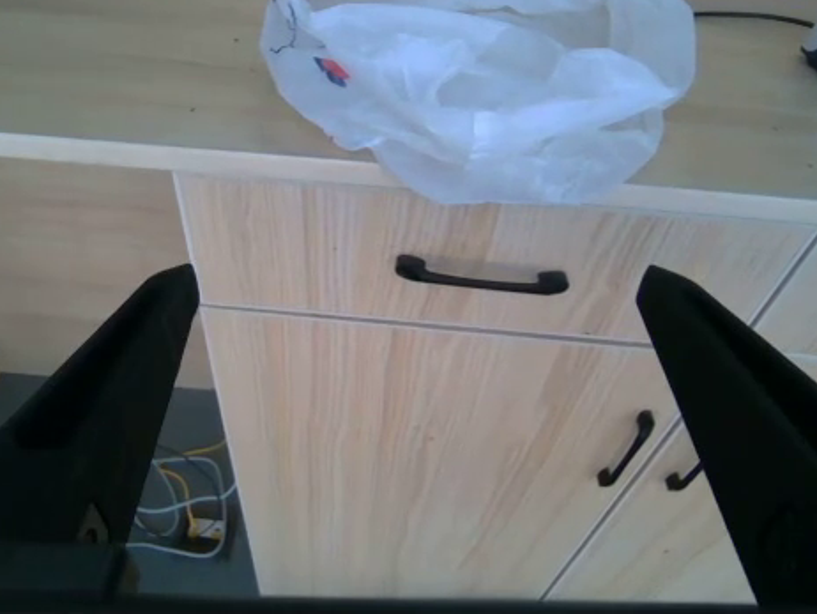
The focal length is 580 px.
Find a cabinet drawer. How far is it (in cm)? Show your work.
Location: (299, 245)
Edges: (192, 238), (773, 288)
Apparent size = √((773 - 192)² + (288 - 238)²) = 583 px
True size ≈ 43.5 cm
Distance from the camera = focal length · true size / apparent size = 580 · 43.5 / 583 = 43.3 cm
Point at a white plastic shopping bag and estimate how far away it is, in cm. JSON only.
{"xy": [499, 80], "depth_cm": 30.2}
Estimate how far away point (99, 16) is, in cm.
52.3
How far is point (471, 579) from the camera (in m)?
0.84
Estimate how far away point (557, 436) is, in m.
0.58
